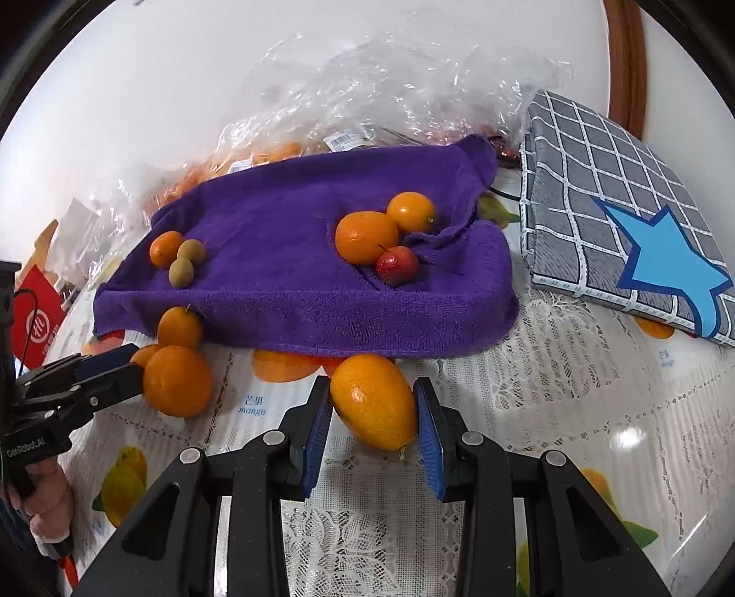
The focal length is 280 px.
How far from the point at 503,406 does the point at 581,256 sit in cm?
10.5

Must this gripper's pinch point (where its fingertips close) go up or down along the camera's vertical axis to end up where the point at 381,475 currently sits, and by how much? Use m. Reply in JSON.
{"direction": "down", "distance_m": 0.032}

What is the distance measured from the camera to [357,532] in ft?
0.297

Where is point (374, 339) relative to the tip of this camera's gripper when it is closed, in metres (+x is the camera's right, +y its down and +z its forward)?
(0.000, -0.024, 0.003)

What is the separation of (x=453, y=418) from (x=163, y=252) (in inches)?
11.11

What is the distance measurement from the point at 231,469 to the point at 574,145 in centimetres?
35.9

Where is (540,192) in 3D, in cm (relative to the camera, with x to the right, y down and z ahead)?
(13.6, -9.7, 18.4)

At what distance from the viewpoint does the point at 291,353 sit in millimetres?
154

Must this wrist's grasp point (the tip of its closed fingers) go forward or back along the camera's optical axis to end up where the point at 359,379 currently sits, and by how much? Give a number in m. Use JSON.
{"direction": "back", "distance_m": 0.025}

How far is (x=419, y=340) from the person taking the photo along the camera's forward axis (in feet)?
0.415

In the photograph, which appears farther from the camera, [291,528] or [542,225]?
[542,225]

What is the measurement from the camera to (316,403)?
0.320 ft

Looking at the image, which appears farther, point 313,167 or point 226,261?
point 313,167

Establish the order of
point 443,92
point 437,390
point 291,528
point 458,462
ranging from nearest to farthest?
point 458,462, point 291,528, point 437,390, point 443,92

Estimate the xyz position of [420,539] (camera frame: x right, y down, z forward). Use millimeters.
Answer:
(19, 90, 85)

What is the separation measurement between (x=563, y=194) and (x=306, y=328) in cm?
22.6

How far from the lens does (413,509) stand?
0.094 metres

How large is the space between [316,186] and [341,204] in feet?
0.198

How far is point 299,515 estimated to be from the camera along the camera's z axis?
97 mm

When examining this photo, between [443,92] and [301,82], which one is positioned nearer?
[443,92]

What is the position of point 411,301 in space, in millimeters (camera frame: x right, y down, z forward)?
(16, -5, 117)

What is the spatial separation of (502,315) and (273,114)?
41.5 cm

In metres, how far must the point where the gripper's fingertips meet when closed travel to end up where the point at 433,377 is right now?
0.030

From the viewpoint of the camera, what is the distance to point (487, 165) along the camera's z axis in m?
0.225

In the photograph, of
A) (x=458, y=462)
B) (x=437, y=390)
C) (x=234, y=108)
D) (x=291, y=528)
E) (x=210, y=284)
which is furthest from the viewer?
(x=234, y=108)

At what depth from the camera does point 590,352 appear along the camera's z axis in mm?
121

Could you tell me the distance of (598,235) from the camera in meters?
0.149
